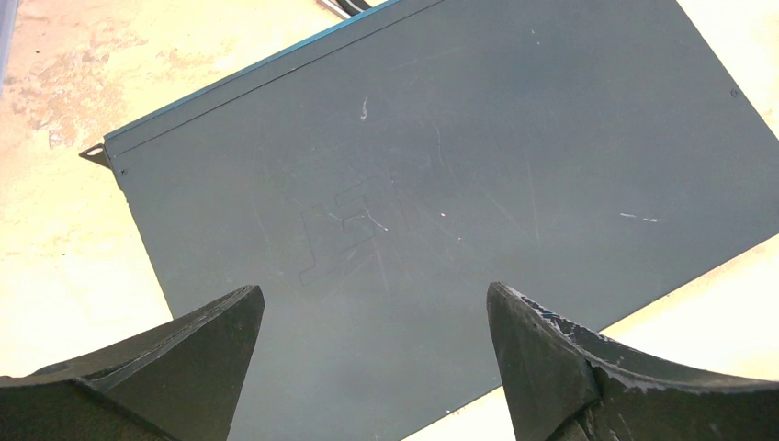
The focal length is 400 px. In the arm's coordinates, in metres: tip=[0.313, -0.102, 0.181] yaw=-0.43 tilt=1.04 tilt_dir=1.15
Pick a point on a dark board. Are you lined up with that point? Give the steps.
Dark board: at (523, 142)
Spot straight below the gripper: (387, 299)
Gap right in the image ≈ 0.098 m
Gap up in the image ≈ 0.112 m
Image right, in the arm's axes = (cos(yaw), sin(yaw)) = (cos(-0.43), sin(-0.43)) = (0.909, -0.417)
Image up, in the arm's axes = (-sin(yaw), cos(yaw)) = (0.417, 0.909)
Move = gap right · image right + gap up · image up = 0.098 · (0.909, -0.417) + 0.112 · (0.417, 0.909) = (0.136, 0.061) m
Target = tip + move = (0.313, -0.102) + (0.136, 0.061) = (0.449, -0.041) m
Distance to move = √(0.136² + 0.061²) = 0.149 m
Lined up (within 0.02 m)? 0.149 ≥ 0.02, so no
